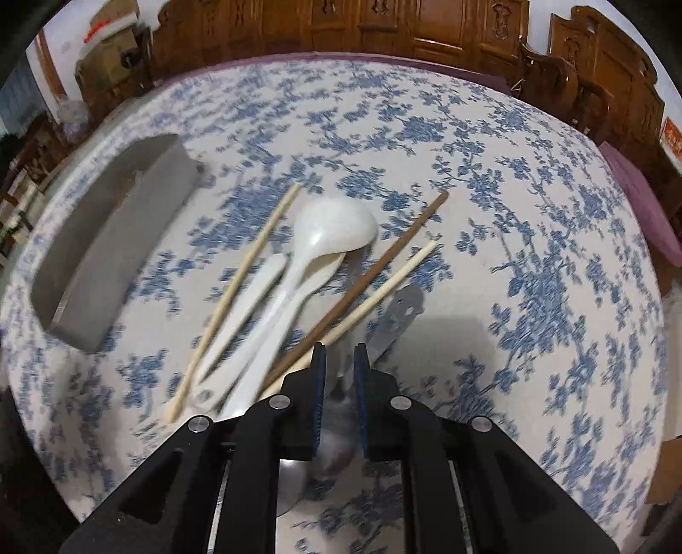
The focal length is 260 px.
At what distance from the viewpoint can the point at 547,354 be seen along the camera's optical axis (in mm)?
128

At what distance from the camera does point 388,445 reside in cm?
6.5

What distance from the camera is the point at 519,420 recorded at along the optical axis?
4.46 inches

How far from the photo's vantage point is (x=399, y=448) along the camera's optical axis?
6.5 cm

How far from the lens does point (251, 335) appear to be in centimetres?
14.5

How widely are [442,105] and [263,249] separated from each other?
1.011 ft

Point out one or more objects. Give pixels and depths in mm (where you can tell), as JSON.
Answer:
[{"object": "white spoon", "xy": [333, 226], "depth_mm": 156}, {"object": "brown chopstick", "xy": [384, 260], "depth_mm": 162}, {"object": "metal spoon", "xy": [401, 307], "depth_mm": 150}, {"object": "white fork", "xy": [243, 315], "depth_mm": 149}, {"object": "tray", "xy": [107, 239]}]

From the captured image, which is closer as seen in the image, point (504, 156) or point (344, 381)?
point (344, 381)

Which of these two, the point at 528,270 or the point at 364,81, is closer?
the point at 528,270

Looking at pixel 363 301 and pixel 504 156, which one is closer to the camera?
pixel 363 301

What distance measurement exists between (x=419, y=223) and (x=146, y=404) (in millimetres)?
227

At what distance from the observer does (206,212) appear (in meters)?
0.197

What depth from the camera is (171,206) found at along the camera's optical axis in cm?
19.2

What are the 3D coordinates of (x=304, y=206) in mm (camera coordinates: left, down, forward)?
(26, -62, 191)

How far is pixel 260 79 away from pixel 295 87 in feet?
0.391

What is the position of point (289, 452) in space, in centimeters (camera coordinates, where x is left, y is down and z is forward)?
(1.4, 4.8, 6.4)

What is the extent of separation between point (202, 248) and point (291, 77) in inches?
14.83

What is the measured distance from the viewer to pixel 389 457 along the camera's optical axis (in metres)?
0.065
